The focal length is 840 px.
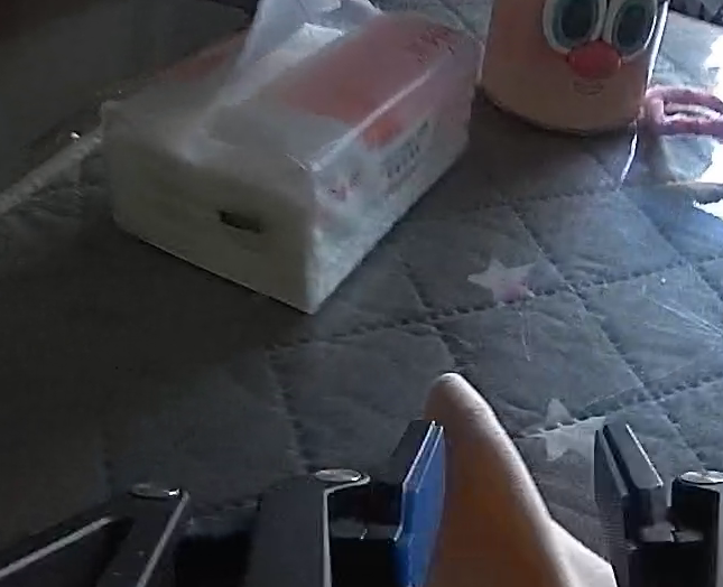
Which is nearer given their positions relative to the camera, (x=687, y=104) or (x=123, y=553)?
(x=123, y=553)

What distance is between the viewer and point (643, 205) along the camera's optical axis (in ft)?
1.082

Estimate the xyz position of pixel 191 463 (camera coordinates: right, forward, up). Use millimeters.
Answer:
(-47, 220, -46)

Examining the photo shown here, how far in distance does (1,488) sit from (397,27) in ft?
0.689

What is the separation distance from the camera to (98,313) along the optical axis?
0.861ft

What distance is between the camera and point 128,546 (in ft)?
0.282

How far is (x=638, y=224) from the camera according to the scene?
0.319 m

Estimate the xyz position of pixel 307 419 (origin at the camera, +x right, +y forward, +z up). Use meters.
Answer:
(-0.016, 0.235, -0.035)

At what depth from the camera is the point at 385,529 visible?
0.103 metres

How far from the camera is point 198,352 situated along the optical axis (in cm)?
25.2

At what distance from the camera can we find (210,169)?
250mm

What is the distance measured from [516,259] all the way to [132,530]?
0.226 m

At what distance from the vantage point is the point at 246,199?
249mm

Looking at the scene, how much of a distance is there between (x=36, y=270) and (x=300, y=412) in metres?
0.112

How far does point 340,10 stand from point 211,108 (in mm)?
85

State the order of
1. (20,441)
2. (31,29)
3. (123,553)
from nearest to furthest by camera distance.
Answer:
(123,553) → (20,441) → (31,29)

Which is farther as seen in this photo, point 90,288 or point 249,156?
point 90,288

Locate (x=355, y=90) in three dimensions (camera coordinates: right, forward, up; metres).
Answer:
(-0.003, 0.264, 0.065)

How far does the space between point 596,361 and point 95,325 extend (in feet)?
0.525

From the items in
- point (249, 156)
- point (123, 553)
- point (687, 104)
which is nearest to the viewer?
point (123, 553)

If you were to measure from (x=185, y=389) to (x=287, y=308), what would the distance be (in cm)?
4.6

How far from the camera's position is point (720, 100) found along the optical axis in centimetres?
38.2
